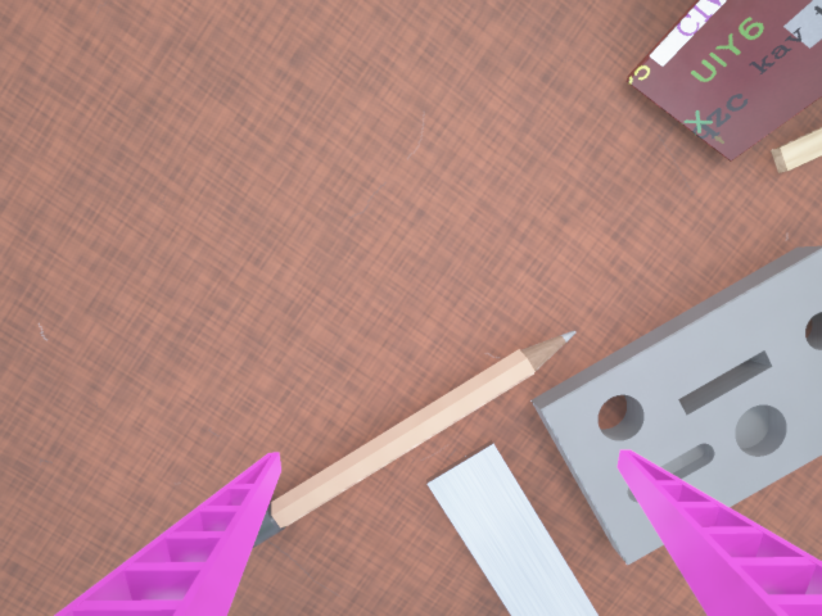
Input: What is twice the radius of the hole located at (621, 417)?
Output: 17 millimetres
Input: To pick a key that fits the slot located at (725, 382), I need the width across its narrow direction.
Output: 7 millimetres
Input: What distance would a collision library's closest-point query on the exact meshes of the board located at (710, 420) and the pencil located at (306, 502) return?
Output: 10 millimetres
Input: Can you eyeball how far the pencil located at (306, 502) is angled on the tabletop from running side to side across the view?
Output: 32°
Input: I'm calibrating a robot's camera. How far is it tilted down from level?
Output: 84°
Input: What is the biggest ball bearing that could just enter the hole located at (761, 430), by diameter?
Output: 19 millimetres
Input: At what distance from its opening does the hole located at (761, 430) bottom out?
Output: 7 millimetres
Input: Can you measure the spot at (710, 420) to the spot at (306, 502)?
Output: 143 millimetres
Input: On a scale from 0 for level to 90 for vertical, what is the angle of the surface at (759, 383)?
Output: 2°
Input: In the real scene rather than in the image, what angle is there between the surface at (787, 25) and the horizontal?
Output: 52°
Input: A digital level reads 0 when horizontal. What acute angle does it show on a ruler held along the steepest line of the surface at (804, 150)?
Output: 0°
